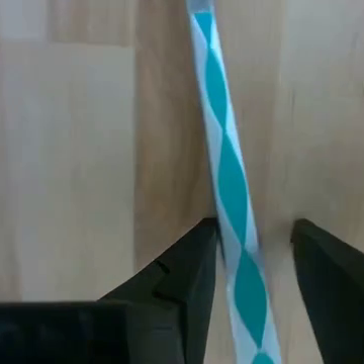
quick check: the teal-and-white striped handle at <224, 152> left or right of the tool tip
Left
